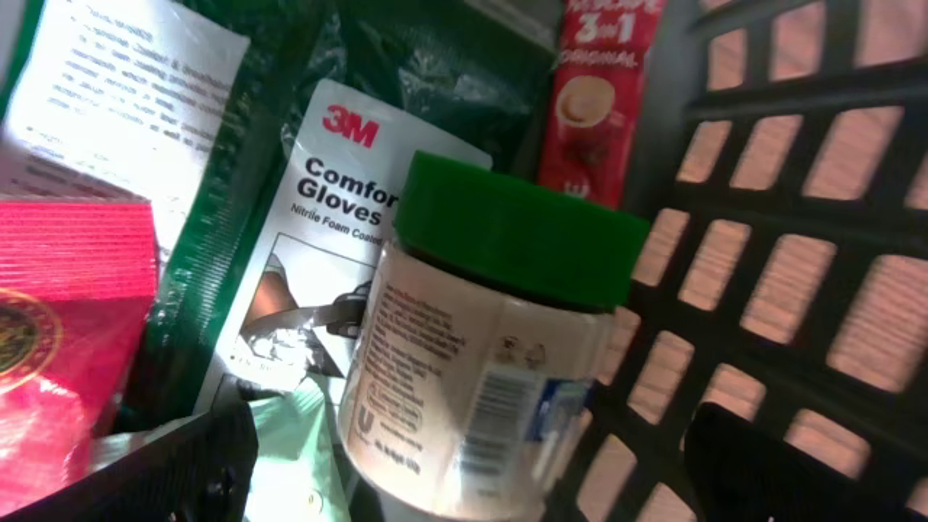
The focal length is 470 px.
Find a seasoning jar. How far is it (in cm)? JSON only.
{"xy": [503, 276], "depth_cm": 10.1}
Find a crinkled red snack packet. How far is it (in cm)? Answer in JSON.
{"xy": [611, 26], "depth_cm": 14.9}
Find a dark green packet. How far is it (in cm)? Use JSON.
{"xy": [421, 52], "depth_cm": 14.4}
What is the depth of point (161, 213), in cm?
13.4
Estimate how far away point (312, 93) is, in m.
0.136
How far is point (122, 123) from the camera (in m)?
0.128
